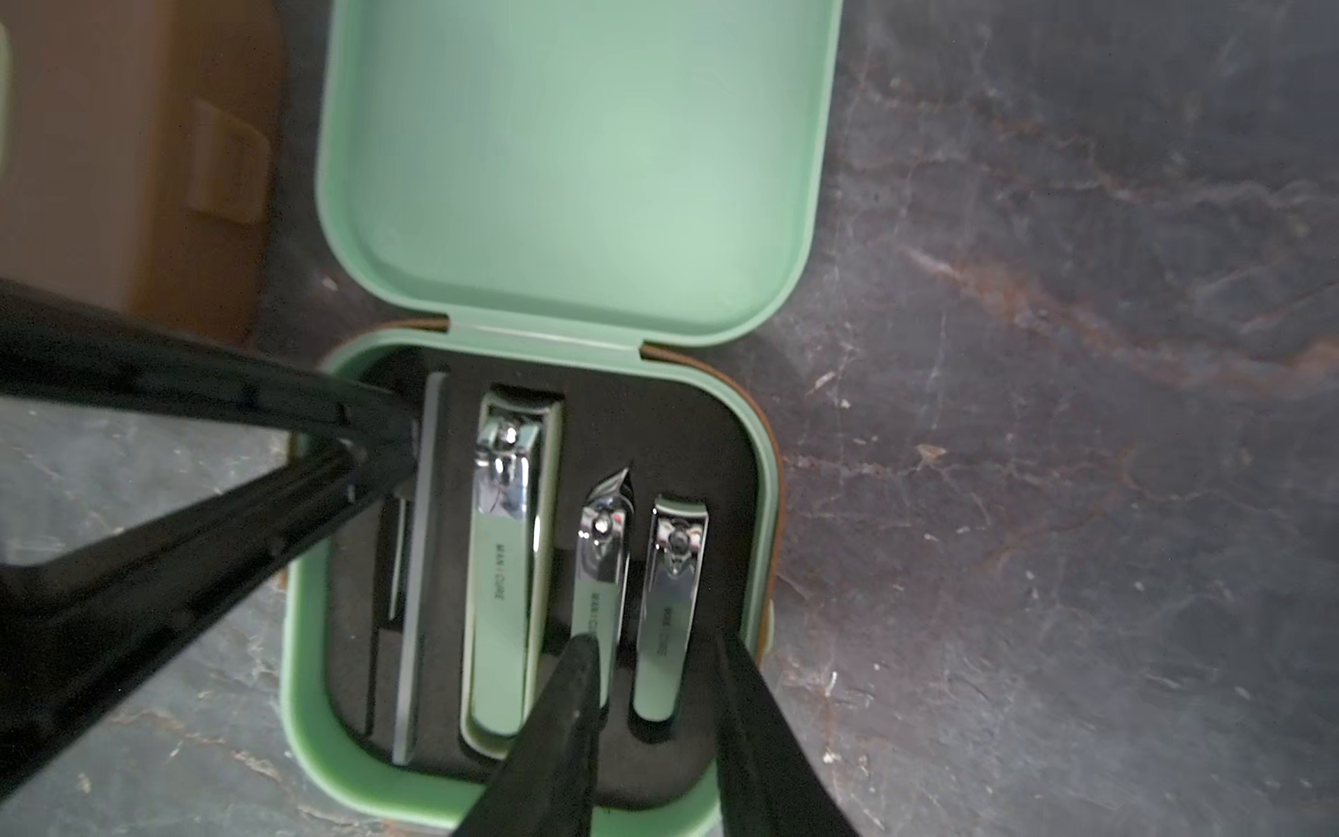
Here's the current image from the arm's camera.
- As the camera sees it, how much left or right, up or down, and forward or back does the smallest clipper @ (669, 602) need to travel to get to the open mint green case @ (551, 181)? (Unit: metres) Positive means right and up and forward. Answer in JSON.
- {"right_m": -0.029, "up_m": 0.098, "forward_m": -0.003}
- In the robot's view, is the smallest clipper narrower than 0.029 m? Answer in JSON.
- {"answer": true}
